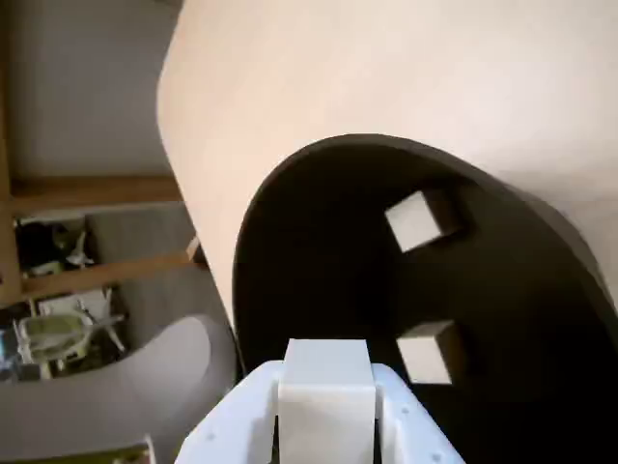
The image puts the spot at pixel <502, 314> at a depth of 8 in.
The spot at pixel <546, 293> has a depth from the camera of 7 in.
The spot at pixel <491, 309> appears at a camera distance of 8 in.
The camera's distance to the spot at pixel <561, 277> comes out to 7 in.
From the viewpoint of this photo, the spot at pixel <523, 260> is 8 in away.
The straight-line distance between the spot at pixel <502, 314> and the spot at pixel <548, 277> is 1 in.
